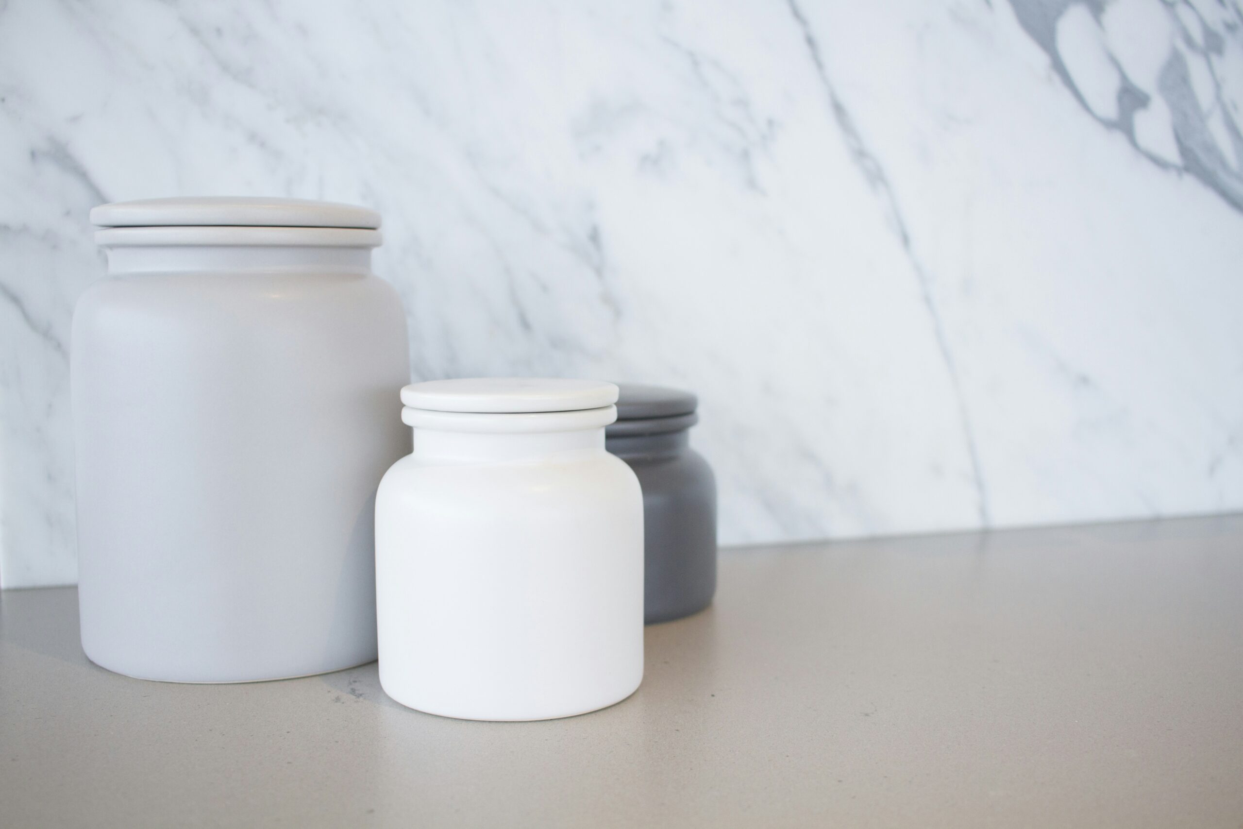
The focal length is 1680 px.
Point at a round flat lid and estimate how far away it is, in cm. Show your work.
Pixel: (233, 214)
Edges: (91, 211), (379, 214)
Size in the image = √((379 - 91)² + (214 - 211)²) = 288 px
True size ≈ 12.5 cm
Depth = focal length × true size / size in the image = 1680 × 12.5 / 288 = 72.9 cm
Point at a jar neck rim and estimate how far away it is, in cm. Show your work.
Pixel: (509, 420)
Edges: (402, 420), (615, 418)
Size in the image = √((615 - 402)² + (420 - 418)²) = 213 px
True size ≈ 9.0 cm
Depth = focal length × true size / size in the image = 1680 × 9.0 / 213 = 71.0 cm
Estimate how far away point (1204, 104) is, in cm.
106.8
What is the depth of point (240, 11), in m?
0.90
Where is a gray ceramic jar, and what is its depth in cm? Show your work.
Pixel: (670, 497)
Edges: (650, 385), (687, 614)
Size in the image = √((687 - 650)² + (614 - 385)²) = 232 px
True size ≈ 11.5 cm
Depth = focal length × true size / size in the image = 1680 × 11.5 / 232 = 83.3 cm
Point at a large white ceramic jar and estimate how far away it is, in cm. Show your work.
Pixel: (231, 438)
Edges: (216, 680), (246, 199)
Size in the image = √((246 - 216)² + (680 - 199)²) = 482 px
True size ≈ 21.1 cm
Depth = focal length × true size / size in the image = 1680 × 21.1 / 482 = 73.5 cm
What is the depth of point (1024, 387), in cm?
105.1
